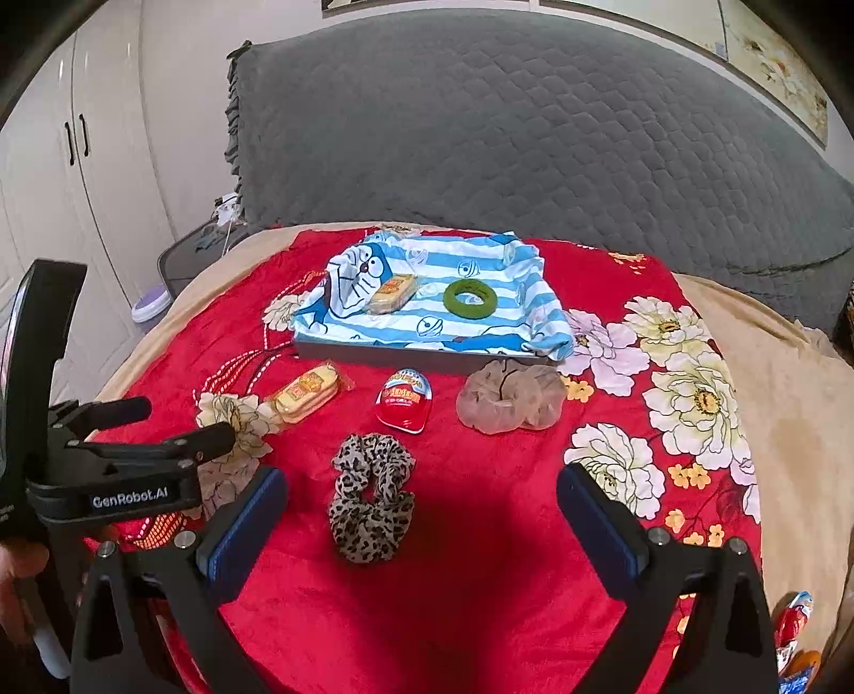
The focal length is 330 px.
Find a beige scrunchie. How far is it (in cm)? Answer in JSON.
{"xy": [510, 398], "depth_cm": 28.7}
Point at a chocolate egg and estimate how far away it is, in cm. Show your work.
Position in the image: (404, 402)
Opposite edges: (380, 391), (430, 408)
Size in pixels = sqrt((430 - 380)^2 + (408 - 391)^2) = 53 px
Physical size ≈ 5.1 cm
Distance = focal length * physical size / size in pixels = 330 * 5.1 / 53 = 31.8 cm
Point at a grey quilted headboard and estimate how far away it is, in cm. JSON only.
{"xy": [534, 134], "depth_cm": 53.0}
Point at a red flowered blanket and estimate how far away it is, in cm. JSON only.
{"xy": [454, 614], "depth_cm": 19.1}
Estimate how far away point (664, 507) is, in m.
0.22
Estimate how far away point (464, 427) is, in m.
0.31
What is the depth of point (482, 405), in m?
0.30
